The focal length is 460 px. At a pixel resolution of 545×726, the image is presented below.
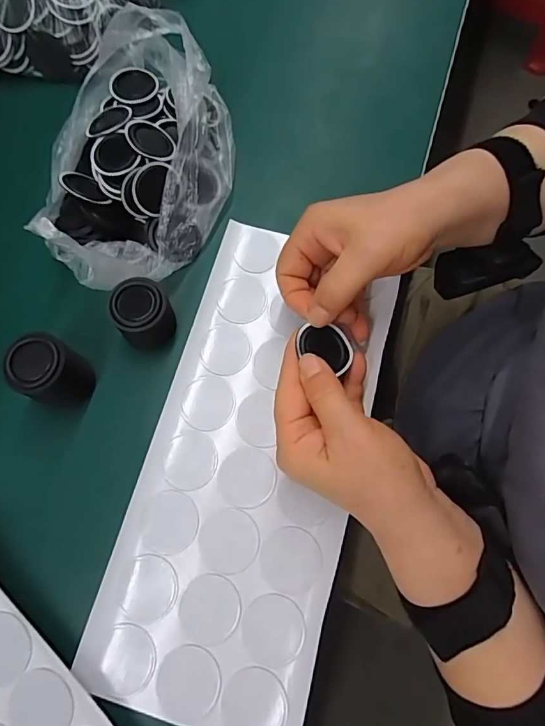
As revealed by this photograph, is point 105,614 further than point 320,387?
Yes

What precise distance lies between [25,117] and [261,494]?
0.383 meters

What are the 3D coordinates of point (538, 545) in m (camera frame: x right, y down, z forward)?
(0.140, 0.095, 0.249)

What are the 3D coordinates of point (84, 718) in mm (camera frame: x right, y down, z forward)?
(-109, 203, 269)

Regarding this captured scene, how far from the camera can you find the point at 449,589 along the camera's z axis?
243mm

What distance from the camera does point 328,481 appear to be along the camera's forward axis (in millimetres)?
247

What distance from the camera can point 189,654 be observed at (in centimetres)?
28.6

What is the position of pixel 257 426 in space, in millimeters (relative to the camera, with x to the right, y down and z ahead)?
(-12, 43, 323)

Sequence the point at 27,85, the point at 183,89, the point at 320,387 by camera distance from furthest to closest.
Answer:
1. the point at 27,85
2. the point at 183,89
3. the point at 320,387

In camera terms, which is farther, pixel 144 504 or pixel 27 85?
pixel 27 85

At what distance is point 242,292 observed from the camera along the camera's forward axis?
1.141 feet

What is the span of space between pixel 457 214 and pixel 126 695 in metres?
0.348

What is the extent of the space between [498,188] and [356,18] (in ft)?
0.883

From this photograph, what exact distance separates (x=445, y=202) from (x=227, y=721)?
330mm

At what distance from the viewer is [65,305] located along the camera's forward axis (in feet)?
1.176

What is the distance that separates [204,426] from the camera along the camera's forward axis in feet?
1.059

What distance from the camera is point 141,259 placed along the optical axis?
336mm

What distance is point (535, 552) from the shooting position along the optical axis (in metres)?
0.251

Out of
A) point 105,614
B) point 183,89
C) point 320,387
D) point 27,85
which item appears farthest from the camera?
point 27,85

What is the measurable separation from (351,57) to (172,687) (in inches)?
20.03

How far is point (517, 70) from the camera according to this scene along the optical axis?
49.33 inches

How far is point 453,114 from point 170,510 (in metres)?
1.413

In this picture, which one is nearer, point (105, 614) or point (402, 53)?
point (105, 614)
